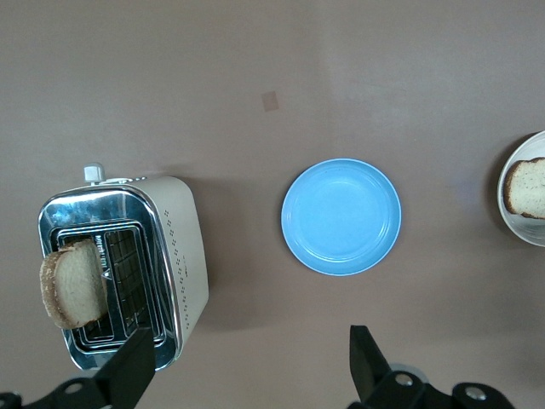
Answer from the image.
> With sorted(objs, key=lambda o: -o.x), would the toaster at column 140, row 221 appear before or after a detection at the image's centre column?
after
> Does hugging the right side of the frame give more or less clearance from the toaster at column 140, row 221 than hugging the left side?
more
